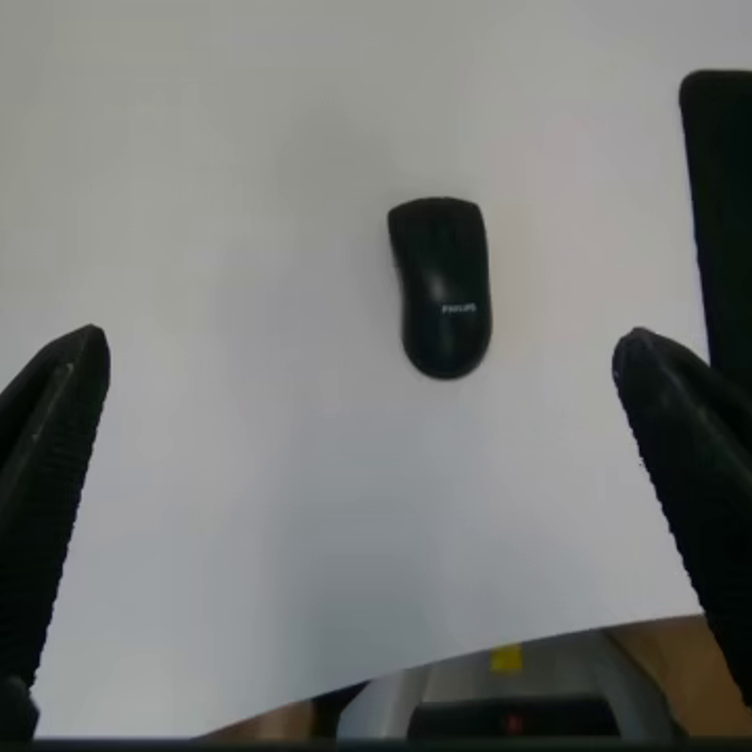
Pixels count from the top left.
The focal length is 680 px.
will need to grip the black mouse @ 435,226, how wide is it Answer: 4.9 centimeters
